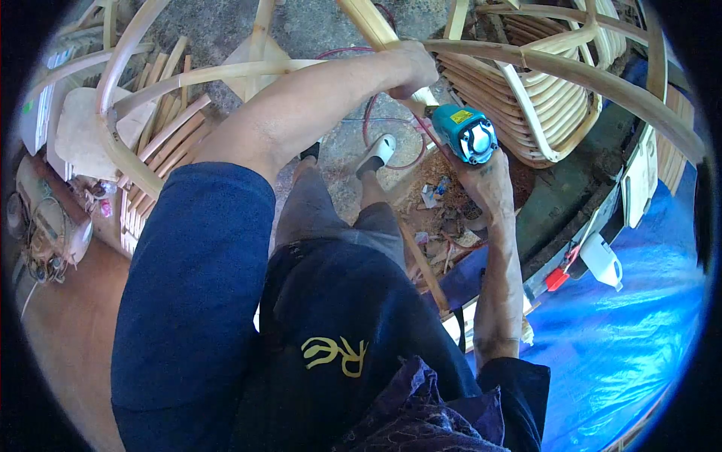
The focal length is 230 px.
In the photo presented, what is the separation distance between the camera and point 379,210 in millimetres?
839

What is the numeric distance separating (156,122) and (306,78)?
1.06 m

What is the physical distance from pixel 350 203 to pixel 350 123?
46.7cm

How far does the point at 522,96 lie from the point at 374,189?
69.0 cm

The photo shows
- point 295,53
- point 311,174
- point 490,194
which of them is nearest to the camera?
point 490,194

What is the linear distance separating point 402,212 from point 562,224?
950 mm

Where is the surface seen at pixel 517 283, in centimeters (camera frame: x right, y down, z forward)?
(24.3, 10.0, 27.9)

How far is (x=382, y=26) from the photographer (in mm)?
268

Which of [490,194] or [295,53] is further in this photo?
[295,53]

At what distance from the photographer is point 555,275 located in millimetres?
739

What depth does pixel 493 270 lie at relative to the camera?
295mm

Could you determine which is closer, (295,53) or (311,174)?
(311,174)

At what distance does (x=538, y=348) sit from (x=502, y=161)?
1.58 m

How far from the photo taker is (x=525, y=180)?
3.261 ft

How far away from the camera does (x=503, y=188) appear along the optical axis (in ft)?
0.90

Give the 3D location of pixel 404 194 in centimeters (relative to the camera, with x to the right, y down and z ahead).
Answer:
(28.0, -13.5, 135.1)

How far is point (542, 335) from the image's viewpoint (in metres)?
1.01

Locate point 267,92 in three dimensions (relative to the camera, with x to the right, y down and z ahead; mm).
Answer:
(-81, -112, 176)

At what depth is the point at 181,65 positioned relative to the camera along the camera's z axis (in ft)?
2.08

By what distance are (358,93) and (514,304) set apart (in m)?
0.36

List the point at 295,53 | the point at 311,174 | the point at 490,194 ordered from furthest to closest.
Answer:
the point at 295,53 > the point at 311,174 > the point at 490,194

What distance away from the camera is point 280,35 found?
70.3 centimetres
